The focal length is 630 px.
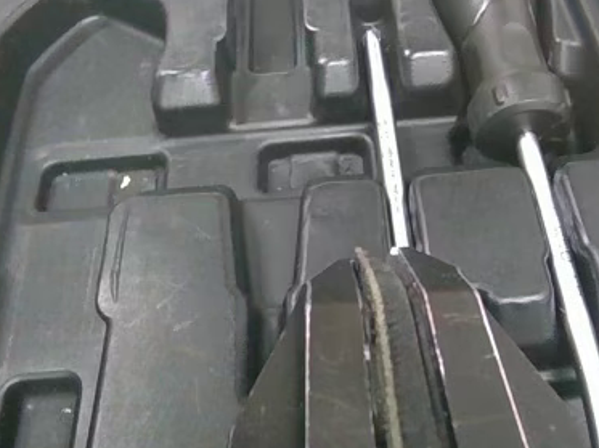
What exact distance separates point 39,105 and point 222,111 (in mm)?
47

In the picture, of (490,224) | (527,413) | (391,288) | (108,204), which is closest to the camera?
(527,413)

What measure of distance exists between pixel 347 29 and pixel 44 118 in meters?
0.074

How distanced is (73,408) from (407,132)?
0.086 m

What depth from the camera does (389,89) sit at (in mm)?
137

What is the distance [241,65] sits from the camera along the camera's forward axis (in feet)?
0.497

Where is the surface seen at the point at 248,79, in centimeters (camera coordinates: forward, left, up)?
(14.9, 1.2, 3.4)

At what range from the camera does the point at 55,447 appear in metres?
0.115

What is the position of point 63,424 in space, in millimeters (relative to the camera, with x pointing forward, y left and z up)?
(117, 42, -36)

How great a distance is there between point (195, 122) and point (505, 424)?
10.1 centimetres

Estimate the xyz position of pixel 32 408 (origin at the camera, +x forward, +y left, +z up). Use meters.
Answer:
(0.119, 0.049, -0.034)

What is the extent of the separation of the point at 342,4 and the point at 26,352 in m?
0.101

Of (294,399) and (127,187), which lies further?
(127,187)

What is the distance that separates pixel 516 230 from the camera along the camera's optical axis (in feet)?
0.366

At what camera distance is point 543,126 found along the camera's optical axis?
0.122m

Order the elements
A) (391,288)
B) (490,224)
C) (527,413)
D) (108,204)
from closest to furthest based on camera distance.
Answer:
(527,413) < (391,288) < (490,224) < (108,204)

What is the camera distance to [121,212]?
0.399ft

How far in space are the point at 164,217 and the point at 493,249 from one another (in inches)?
2.38

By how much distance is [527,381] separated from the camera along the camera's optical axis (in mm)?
67

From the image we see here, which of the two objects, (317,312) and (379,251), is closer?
(317,312)

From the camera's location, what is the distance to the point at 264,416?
0.066 m

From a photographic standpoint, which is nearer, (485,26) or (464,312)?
(464,312)

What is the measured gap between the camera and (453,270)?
0.288 ft
